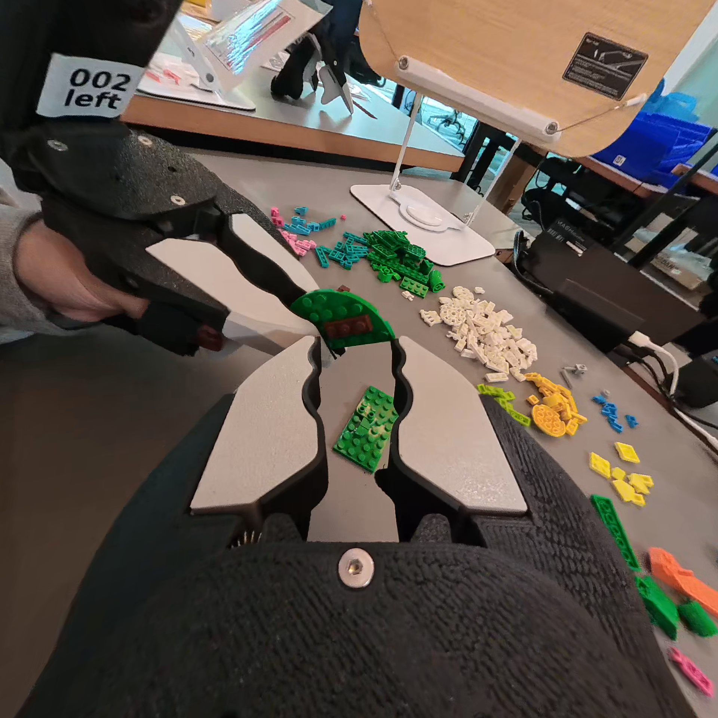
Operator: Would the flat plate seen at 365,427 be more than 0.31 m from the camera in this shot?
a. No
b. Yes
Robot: a.
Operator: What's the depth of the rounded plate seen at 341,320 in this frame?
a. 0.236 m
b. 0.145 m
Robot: b.
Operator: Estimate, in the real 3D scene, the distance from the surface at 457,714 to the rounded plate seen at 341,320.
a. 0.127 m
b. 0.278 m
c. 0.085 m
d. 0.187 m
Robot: a.
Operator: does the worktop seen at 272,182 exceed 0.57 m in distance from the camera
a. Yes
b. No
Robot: b.
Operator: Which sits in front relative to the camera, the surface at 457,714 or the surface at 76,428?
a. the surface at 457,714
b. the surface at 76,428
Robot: a.
